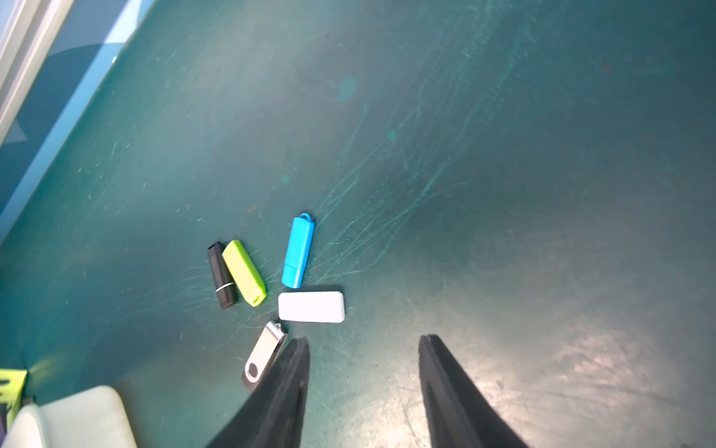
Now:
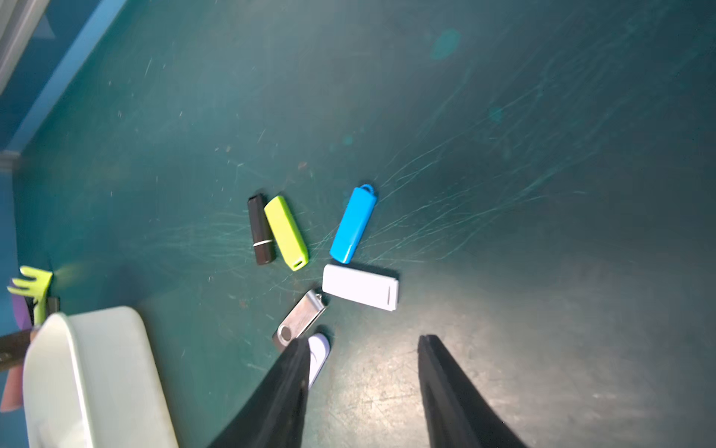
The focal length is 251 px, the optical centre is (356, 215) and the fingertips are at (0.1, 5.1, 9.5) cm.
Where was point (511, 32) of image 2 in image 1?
[390, 71]
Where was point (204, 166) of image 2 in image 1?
[168, 228]
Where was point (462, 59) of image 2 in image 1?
[361, 97]
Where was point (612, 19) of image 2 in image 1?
[455, 51]
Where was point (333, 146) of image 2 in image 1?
[274, 186]
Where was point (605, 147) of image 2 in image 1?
[471, 144]
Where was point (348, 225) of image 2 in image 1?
[293, 252]
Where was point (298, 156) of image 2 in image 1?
[247, 202]
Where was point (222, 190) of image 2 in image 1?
[186, 246]
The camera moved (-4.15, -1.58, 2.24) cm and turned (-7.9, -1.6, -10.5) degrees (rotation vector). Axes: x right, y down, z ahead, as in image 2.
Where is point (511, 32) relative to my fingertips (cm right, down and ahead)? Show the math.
In image 1: (390, 71)
Lens distortion: small
Corrected for the turn = (390, 71) rotated by (7.9, 1.6, 10.5) degrees = (432, 30)
Disparity in x = 432 - 511 = -79 px
Pixels from centre = 432 - 356 = 76 px
Depth = (focal length · move right - pixels from centre · move ahead) / disparity = (251 · (-4.15) - 76 · 2.24) / (-79) = (-1041.65 - 170.24) / (-79) = -1211.89 / (-79) = 15.3 cm
Right of the camera ≈ 9.4 cm
Down from the camera ≈ -10.4 cm
Offset = (right, down, depth) - fingertips = (9.4, -10.4, 15.3) - (0.1, 5.1, 9.5) = (9.3, -15.5, 5.8) cm
Between the fingers? no
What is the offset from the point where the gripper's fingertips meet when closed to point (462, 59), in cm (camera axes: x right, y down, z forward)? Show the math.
In image 1: (361, 97)
Lens distortion: small
Corrected for the turn = (361, 97) rotated by (7.9, 1.6, 10.5) degrees = (395, 55)
Disparity in x = 395 - 462 = -67 px
Pixels from centre = 395 - 356 = 39 px
Depth = (focal length · move right - pixels from centre · move ahead) / disparity = (251 · (-4.15) - 39 · 2.24) / (-67) = (-1041.65 - 87.36) / (-67) = -1129.01 / (-67) = 16.9 cm
Right of the camera ≈ 7.2 cm
Down from the camera ≈ -9.7 cm
Offset = (right, down, depth) - fingertips = (7.2, -9.7, 16.9) - (0.1, 5.1, 9.5) = (7.1, -14.8, 7.4) cm
Between the fingers? no
